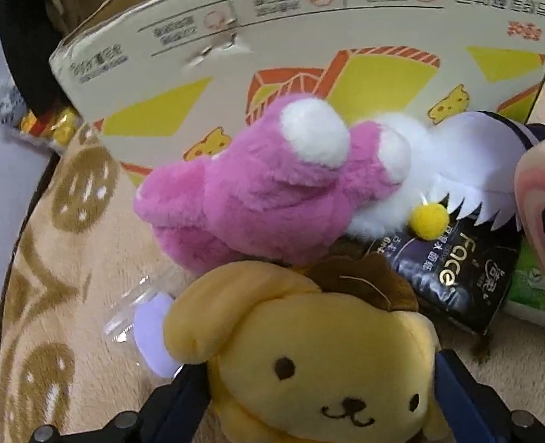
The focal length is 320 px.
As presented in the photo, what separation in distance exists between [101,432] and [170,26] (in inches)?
5.26

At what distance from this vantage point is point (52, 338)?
0.185 meters

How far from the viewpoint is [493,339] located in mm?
118

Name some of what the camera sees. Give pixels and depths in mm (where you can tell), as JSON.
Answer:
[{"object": "yellow dog plush", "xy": [322, 371], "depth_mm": 86}, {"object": "pink plush", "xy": [266, 188], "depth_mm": 89}, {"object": "open cardboard box", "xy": [307, 34], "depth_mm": 113}, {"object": "clear wrapper", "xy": [136, 304]}, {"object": "green packet", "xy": [530, 287], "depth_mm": 103}]

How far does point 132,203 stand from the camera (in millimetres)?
211

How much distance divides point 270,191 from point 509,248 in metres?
0.111

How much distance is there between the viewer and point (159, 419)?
0.230 ft

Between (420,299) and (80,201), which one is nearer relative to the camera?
(420,299)

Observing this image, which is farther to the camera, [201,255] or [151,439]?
[201,255]

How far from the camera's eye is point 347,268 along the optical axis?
0.114 m

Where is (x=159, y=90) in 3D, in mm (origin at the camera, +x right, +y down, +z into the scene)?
(-51, -58, 127)

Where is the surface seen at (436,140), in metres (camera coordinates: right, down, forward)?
(0.073, -0.040, 0.130)

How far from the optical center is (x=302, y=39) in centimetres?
11.5

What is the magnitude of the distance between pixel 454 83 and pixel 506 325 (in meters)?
0.126

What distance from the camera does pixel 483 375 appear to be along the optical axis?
111 mm

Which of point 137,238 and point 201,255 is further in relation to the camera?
point 137,238

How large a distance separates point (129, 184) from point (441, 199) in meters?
0.210

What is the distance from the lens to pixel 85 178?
0.257m
